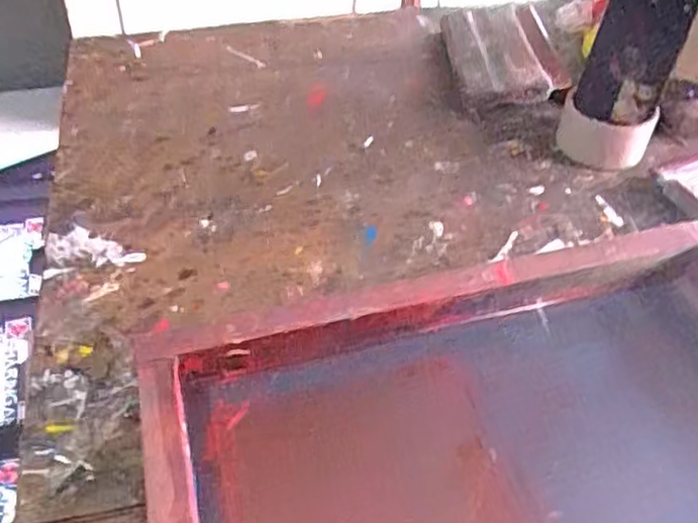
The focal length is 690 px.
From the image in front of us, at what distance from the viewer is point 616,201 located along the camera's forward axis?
25.06 inches

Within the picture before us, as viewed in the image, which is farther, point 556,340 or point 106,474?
point 556,340

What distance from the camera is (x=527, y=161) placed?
26.96 inches

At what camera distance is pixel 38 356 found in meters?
0.50

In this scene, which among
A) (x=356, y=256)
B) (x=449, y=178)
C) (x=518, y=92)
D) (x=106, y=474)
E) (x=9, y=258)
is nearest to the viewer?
(x=106, y=474)

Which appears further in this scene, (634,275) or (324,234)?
(324,234)

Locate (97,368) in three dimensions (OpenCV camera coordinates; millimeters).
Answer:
(-178, 75, 491)

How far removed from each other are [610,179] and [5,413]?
1.05m

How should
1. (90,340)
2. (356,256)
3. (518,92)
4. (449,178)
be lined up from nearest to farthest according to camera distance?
(90,340)
(356,256)
(449,178)
(518,92)

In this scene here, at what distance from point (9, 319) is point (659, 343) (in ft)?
3.87

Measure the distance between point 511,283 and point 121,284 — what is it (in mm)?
303

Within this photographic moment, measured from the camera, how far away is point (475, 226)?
1.983 ft

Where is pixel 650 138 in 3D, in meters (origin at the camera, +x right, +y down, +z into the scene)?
(0.289, -0.118, 0.665)

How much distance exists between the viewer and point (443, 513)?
1.392 feet

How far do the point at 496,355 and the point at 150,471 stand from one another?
0.25 meters

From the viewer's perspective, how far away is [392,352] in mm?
491

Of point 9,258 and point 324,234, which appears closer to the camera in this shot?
point 324,234

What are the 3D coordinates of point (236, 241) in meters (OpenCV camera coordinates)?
(-0.095, -0.017, 0.585)

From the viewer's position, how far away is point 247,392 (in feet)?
1.54

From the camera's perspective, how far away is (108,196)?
2.072 feet

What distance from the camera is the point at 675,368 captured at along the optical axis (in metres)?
0.50

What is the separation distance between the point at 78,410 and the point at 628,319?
0.40 meters

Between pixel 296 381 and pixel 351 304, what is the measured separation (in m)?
0.07
